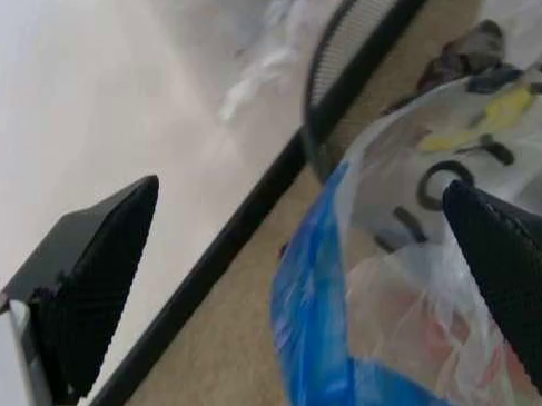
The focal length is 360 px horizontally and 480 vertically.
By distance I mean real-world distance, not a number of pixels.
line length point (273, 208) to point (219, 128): 15.2 cm
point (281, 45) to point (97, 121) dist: 21.6 cm
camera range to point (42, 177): 40.0 cm
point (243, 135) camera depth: 51.1 cm
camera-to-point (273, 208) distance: 59.3 cm
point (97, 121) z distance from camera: 40.6 cm
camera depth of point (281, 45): 39.6 cm
